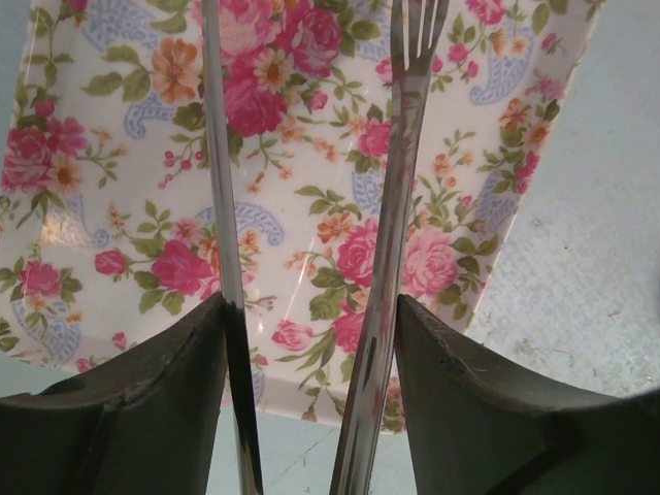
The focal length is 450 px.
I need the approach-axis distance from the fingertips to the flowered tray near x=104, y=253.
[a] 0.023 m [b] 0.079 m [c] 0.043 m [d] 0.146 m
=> [c] 0.043 m
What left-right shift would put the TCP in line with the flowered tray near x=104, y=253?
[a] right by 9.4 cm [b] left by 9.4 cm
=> [b] left by 9.4 cm
